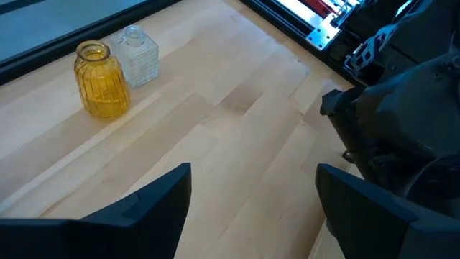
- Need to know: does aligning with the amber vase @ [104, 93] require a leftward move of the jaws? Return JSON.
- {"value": true}
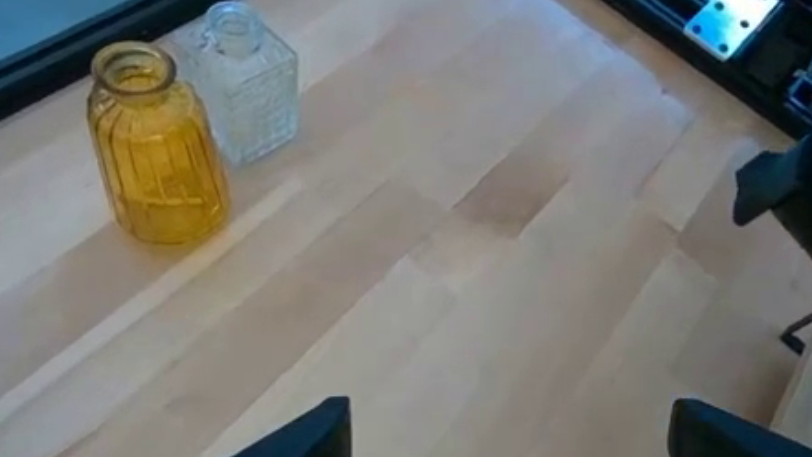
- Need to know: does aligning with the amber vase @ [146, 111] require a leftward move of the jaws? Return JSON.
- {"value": true}
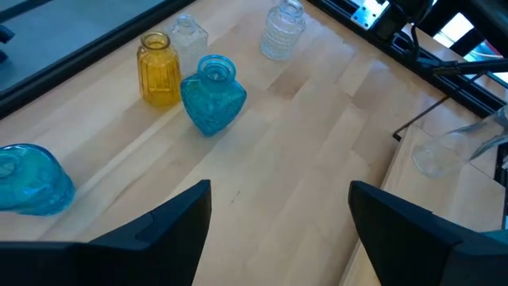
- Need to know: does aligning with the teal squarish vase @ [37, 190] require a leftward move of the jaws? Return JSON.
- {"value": true}
